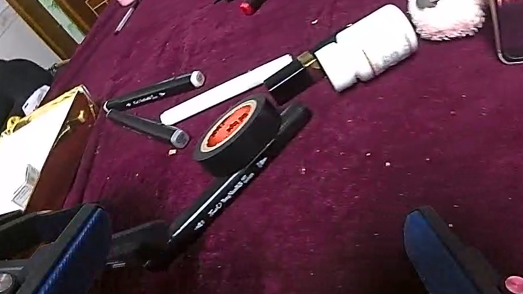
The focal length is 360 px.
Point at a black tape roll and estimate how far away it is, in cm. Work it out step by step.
Pixel: (247, 126)
Edge pixels: (205, 169), (271, 103)
Size in the image = √((271 − 205)² + (169 − 103)²) = 93 px
Real size ≈ 5.8 cm
Depth = focal length × real size / size in the image = 360 × 5.8 / 93 = 22.5 cm
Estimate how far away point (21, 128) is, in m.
0.457
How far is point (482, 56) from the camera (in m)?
0.186
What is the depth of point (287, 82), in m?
0.246
